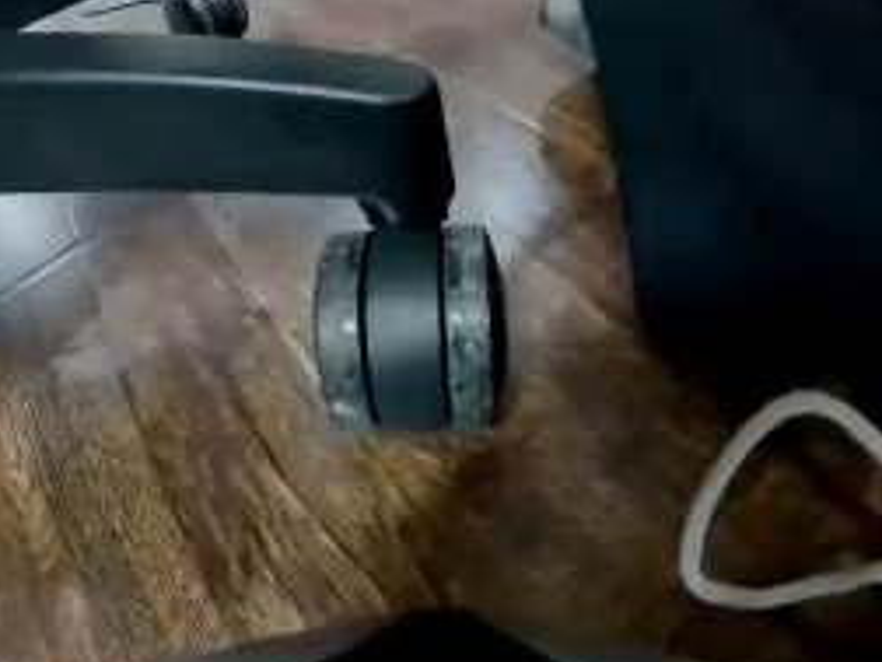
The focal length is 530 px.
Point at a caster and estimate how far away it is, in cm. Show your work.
Pixel: (411, 320)
Opposite edges: (409, 232), (409, 429)
Span in pixels = 429 - 232 = 197 px
Actual span ≈ 5.0 cm
Depth = focal length · actual span / span in pixels = 530 · 5.0 / 197 = 13.5 cm
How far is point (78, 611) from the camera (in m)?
0.14
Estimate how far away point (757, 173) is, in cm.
15.8
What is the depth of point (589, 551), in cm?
14.5
